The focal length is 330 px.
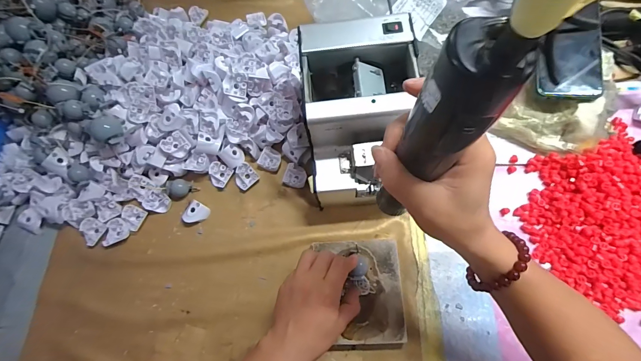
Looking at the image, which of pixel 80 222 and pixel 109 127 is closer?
pixel 109 127

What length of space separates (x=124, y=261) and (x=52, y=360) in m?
0.163

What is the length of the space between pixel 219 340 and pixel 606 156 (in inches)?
21.37

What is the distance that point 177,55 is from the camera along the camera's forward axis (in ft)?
1.570

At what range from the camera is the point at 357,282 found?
38.1 cm

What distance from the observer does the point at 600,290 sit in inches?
15.04

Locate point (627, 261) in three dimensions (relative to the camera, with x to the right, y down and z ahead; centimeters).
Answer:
(35.7, 9.4, 38.1)

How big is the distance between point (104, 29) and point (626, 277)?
0.794 m

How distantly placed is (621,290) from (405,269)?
0.797 feet

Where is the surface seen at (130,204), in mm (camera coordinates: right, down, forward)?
(-279, 35, 481)

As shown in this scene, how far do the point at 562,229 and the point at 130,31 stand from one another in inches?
27.57

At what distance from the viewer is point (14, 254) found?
0.524m

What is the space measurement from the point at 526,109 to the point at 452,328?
29.7cm

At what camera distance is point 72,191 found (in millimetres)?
496

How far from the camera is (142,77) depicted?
0.479 m

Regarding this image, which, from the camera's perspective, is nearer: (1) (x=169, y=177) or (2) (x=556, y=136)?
(2) (x=556, y=136)

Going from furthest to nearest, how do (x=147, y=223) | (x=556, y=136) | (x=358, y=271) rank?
(x=147, y=223) > (x=556, y=136) > (x=358, y=271)

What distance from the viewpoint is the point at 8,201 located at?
1.679 ft

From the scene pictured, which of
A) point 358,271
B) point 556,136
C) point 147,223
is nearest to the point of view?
point 358,271

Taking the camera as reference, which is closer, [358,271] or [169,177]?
[358,271]

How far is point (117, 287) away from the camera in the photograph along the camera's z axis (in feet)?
1.505

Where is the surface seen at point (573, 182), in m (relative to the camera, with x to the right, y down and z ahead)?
(0.320, 0.002, 0.416)

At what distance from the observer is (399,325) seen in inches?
14.78
